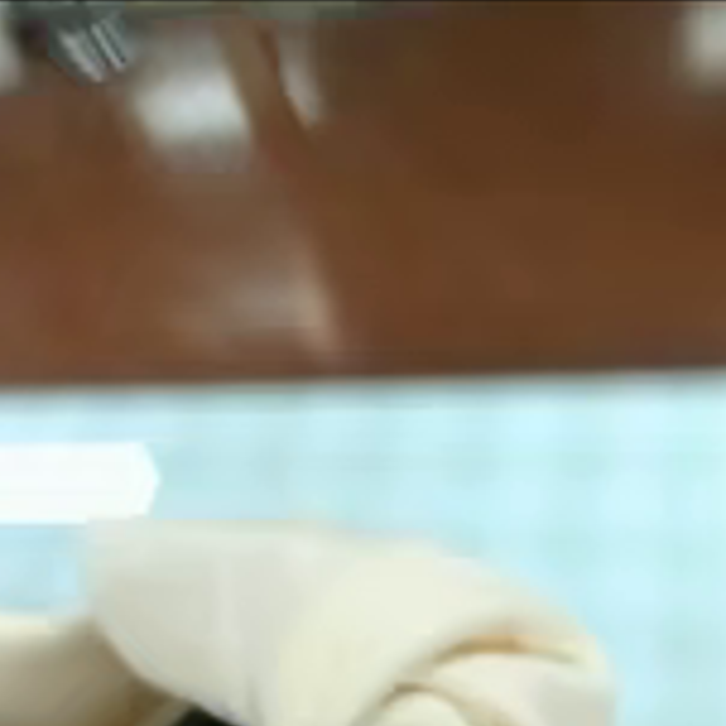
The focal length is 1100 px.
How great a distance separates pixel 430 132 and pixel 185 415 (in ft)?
1.299

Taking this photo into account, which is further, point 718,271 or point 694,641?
point 718,271

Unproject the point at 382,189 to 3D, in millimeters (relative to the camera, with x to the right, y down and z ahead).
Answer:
(17, -163, 1064)

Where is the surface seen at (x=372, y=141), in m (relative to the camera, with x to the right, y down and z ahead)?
(0.008, -0.218, 1.118)

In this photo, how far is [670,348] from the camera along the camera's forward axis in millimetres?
866

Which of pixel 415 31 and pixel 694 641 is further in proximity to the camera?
pixel 415 31

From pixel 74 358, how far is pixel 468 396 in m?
0.360

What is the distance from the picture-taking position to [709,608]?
0.711 meters

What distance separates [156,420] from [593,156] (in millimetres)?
466

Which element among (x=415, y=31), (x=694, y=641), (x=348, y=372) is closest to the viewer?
(x=694, y=641)

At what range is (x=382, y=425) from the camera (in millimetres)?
867

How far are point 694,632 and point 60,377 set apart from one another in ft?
1.876

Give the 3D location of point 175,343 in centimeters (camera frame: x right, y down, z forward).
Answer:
(-16.6, -1.7, 97.0)

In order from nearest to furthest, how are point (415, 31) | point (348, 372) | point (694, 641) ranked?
point (694, 641) → point (348, 372) → point (415, 31)

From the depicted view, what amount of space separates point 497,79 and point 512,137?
98 millimetres

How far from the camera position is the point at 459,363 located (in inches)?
35.21

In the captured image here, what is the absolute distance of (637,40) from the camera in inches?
45.26

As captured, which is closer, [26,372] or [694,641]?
[694,641]

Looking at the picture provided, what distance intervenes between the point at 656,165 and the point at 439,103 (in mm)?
237

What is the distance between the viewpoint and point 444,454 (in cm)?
83.8

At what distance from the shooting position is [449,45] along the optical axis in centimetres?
120.5

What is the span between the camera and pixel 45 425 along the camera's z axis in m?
0.931

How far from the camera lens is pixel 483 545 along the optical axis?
774 millimetres
